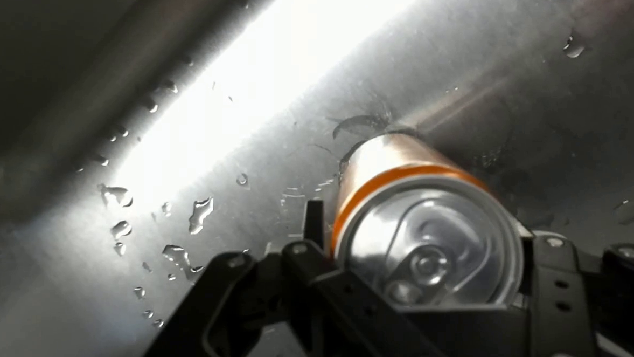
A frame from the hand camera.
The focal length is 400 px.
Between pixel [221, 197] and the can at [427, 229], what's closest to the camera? The can at [427, 229].
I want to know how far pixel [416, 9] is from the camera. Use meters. Around 0.198 m.
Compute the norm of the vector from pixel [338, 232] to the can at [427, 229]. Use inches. Around 1.1 in.
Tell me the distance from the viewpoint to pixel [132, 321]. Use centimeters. Around 26.8 cm.
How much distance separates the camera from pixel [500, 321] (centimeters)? Around 9.3 cm.
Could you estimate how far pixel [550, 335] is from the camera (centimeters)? Around 7.7 cm.
